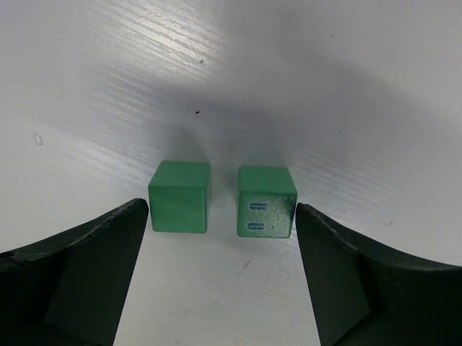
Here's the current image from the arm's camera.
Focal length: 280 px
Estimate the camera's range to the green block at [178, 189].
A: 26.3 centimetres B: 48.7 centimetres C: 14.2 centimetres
C: 14.2 centimetres
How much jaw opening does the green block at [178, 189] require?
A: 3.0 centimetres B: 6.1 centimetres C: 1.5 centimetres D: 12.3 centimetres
A: 3.0 centimetres
